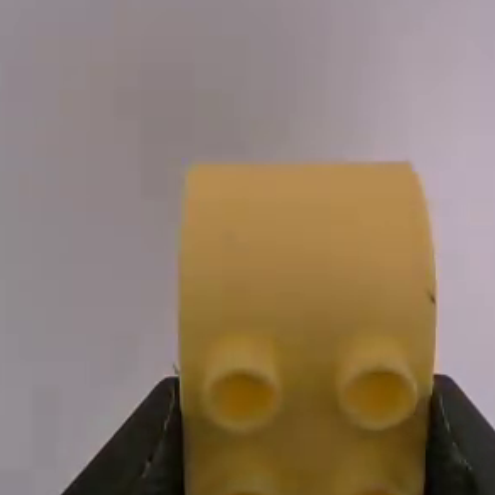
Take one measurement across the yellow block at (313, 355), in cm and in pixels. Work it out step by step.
Real size ≈ 3.2 cm
Edges: (180, 355), (433, 355)
Size in the image = 433 - 180 = 253 px
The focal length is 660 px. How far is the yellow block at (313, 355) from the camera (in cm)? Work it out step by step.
Depth = focal length · real size / size in the image = 660 · 3.2 / 253 = 8.3 cm
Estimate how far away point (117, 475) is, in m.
0.065
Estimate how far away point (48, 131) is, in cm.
18.6
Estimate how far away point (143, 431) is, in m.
0.075
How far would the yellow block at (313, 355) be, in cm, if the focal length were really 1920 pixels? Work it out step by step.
Depth = focal length · real size / size in the image = 1920 · 3.2 / 253 = 24.3 cm
